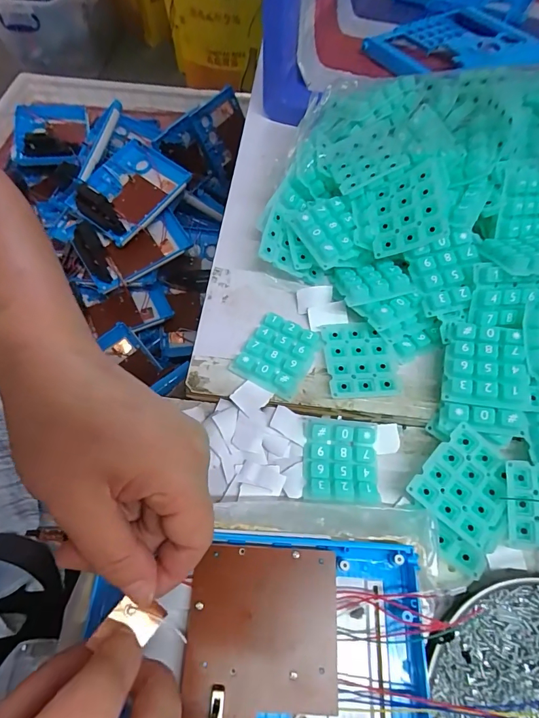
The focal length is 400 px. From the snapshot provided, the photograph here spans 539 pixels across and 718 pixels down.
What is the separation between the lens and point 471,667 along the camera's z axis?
21.6cm

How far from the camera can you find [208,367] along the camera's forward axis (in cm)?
28.6

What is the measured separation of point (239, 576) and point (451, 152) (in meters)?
0.31

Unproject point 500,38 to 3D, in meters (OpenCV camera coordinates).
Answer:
(0.260, -0.362, 0.448)

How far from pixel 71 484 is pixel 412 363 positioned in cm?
23.2

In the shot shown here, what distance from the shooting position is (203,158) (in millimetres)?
889

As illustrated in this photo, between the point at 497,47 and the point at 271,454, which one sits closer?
the point at 271,454

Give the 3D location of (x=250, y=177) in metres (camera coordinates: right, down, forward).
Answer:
(-0.019, -0.181, 0.397)

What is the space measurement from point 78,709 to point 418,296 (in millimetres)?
276

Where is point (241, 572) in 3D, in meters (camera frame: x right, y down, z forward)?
(-0.014, 0.111, 0.206)

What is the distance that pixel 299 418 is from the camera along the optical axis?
0.28 m

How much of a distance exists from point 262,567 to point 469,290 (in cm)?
22.2

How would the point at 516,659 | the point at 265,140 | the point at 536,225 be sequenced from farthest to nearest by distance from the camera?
the point at 265,140 → the point at 536,225 → the point at 516,659

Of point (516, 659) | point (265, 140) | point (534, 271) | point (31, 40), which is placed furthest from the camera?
point (31, 40)

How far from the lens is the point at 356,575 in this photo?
21.3cm

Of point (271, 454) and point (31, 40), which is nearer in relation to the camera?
point (271, 454)

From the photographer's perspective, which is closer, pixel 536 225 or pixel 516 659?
pixel 516 659

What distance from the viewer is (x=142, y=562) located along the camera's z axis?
0.568ft

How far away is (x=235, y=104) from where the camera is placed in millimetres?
869

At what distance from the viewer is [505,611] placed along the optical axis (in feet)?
0.74

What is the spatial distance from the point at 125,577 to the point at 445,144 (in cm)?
33.9

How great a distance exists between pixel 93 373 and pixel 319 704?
184 millimetres

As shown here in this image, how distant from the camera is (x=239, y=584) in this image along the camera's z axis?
0.20 metres
